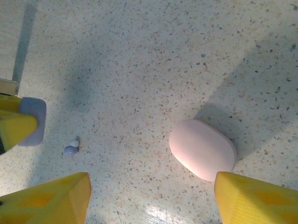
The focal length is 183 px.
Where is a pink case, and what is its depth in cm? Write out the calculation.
Pixel: (202, 149)
Edges: (187, 168), (217, 130)
Apparent size = sqrt((217 - 187)**2 + (168 - 130)**2) = 48 px
Actual size ~ 4.1 cm
Depth = focal length * actual size / apparent size = 183 * 4.1 / 48 = 15.6 cm
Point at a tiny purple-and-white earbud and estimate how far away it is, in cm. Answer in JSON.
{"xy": [71, 148], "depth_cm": 26.5}
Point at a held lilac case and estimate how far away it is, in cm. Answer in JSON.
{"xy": [40, 122], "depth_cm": 20.5}
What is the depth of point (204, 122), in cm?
16.6
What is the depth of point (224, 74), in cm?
17.0
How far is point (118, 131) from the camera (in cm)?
23.4
